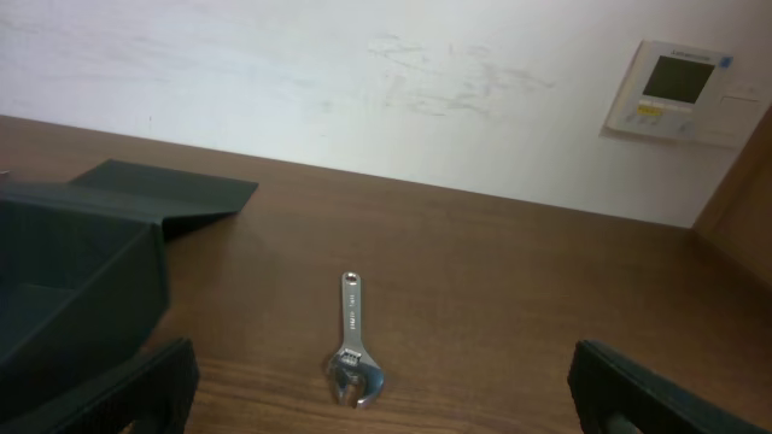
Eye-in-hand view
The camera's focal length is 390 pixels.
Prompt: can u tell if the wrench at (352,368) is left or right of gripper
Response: Should be left.

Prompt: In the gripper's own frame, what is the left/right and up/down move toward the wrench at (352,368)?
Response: Move 0.023 m left and 0.152 m down.

